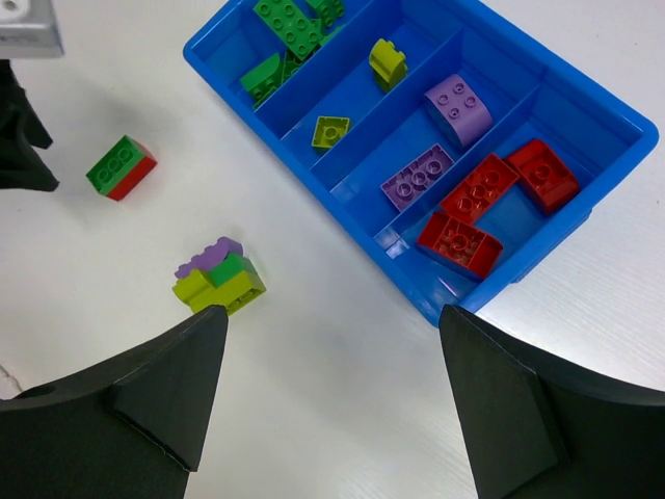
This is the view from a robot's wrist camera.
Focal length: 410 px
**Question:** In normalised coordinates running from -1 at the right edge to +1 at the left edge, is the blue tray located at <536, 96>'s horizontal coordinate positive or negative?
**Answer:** negative

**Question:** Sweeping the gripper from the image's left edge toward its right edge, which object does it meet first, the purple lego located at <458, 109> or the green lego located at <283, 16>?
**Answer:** the green lego

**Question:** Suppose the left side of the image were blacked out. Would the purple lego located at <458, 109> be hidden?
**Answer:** no

